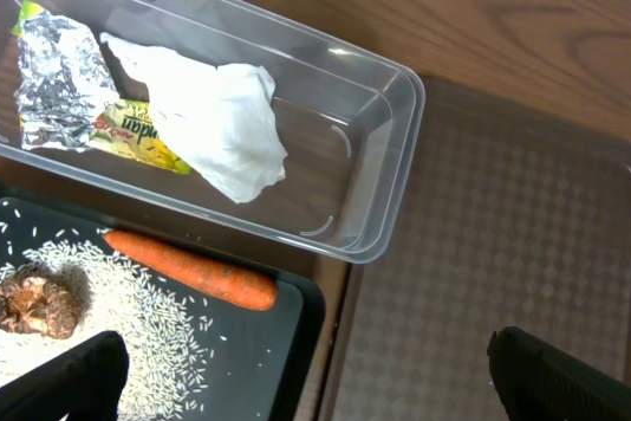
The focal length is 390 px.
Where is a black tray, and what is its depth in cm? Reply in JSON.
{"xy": [279, 330], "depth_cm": 31.0}
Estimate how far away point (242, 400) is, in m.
0.300
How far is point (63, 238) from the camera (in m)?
0.289
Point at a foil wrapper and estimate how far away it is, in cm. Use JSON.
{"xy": [66, 94], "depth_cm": 28.2}
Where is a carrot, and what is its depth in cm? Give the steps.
Pixel: (234, 284)
Endpoints: (106, 242), (275, 298)
Span in the image = sqrt((275 - 106)^2 + (298 - 242)^2) = 178 px
Physical span ≈ 13.3 cm
Depth = focal length * physical span / span in the image = 390 * 13.3 / 178 = 29.1 cm
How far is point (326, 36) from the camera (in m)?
0.245
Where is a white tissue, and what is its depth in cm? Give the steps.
Pixel: (214, 118)
Endpoints: (157, 128), (257, 67)
Span in the image = sqrt((257 - 157)^2 + (128 - 67)^2) = 117 px
Physical span ≈ 8.9 cm
Depth = focal length * physical span / span in the image = 390 * 8.9 / 117 = 29.7 cm
